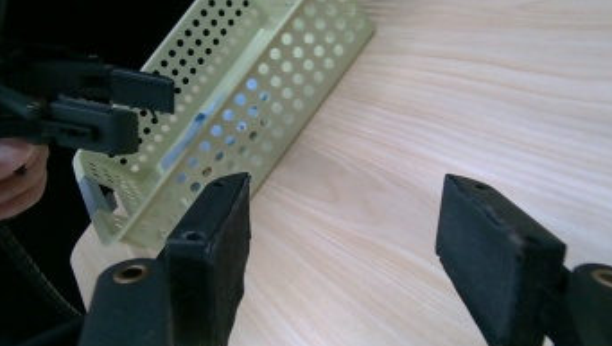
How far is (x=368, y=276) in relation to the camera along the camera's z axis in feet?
0.79

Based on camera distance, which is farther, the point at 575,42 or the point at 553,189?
the point at 575,42

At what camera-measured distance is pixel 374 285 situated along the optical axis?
0.773 ft

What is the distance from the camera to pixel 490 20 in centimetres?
28.3

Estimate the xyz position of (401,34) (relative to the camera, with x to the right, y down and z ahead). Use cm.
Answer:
(8.2, -11.9, 33.5)

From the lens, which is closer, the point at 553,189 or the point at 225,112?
the point at 553,189

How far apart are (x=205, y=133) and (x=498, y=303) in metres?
0.25

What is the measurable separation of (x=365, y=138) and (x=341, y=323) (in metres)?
0.14

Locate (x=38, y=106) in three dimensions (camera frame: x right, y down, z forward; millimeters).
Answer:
(-129, -32, 187)

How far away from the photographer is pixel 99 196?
363 mm

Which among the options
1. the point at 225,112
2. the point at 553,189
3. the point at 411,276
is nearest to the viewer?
the point at 553,189

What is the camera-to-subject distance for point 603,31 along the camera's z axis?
227 millimetres

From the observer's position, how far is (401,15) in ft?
1.15

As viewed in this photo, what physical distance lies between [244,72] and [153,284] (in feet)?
0.81

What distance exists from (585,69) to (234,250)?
0.24 m

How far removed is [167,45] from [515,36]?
0.35 metres

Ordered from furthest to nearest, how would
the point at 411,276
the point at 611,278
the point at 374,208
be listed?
1. the point at 374,208
2. the point at 411,276
3. the point at 611,278

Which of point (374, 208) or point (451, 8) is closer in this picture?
point (374, 208)

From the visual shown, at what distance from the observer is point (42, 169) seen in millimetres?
256

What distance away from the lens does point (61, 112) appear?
0.625 feet

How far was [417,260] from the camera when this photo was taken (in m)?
0.23

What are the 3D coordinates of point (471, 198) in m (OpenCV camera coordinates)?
(0.036, 0.006, 0.086)

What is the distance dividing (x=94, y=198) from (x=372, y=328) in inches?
10.54
